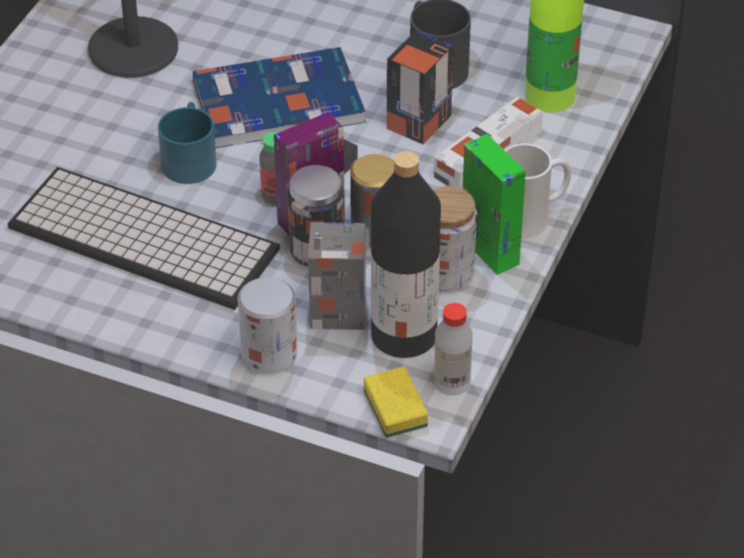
1. What distance is the mug located at (x=187, y=144) from the camera at?
1) 21.3 ft
2) 9.9 ft
2
2. Under 5 ft from the camera, the can located at (x=267, y=325)?
1) No
2) Yes
1
3. Which is farther from the spot the photo was taken from, the point at (x=682, y=328) or the box located at (x=495, y=201)?
1) the point at (x=682, y=328)
2) the box located at (x=495, y=201)
1
4. What's the camera's distance to the point at (x=322, y=286)?
1) 43.4 ft
2) 9.3 ft
3) 93.9 ft
4) 20.1 ft
2
5. How far away from the viewer does the point at (x=9, y=222) sit?
1) 9.9 ft
2) 27.9 ft
3) 16.6 ft
1
